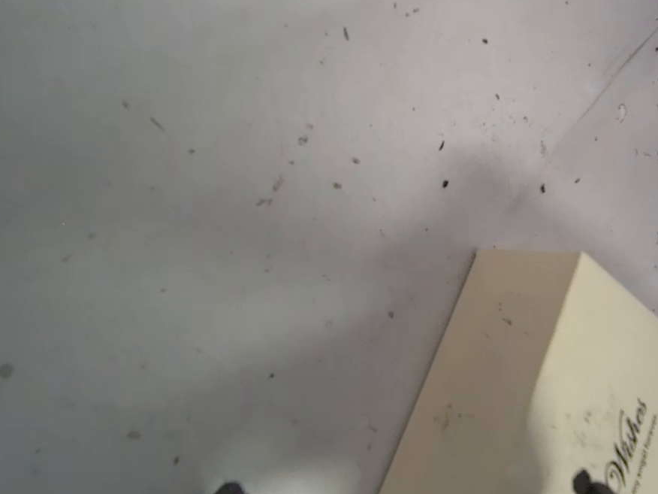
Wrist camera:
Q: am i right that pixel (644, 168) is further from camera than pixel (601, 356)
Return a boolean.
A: True
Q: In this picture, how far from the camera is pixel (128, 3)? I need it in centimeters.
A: 10 centimetres
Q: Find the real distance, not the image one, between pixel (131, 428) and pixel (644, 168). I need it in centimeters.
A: 17 centimetres
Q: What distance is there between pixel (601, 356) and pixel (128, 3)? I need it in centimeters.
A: 12 centimetres
